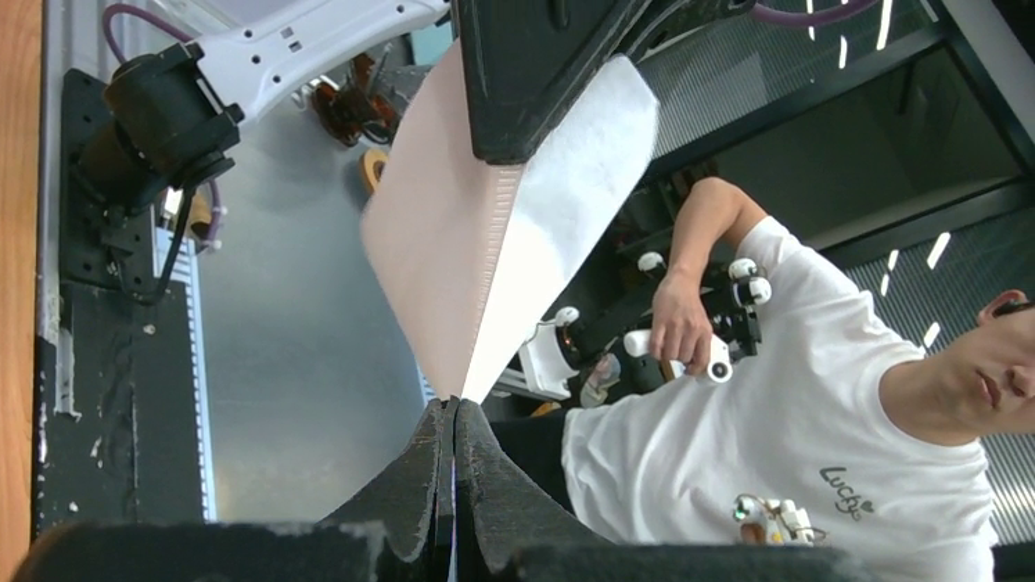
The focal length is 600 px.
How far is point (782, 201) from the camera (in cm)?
389.1
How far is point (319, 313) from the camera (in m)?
0.679
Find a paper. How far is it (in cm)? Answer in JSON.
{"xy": [482, 232], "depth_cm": 14.3}
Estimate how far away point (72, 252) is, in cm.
44.5
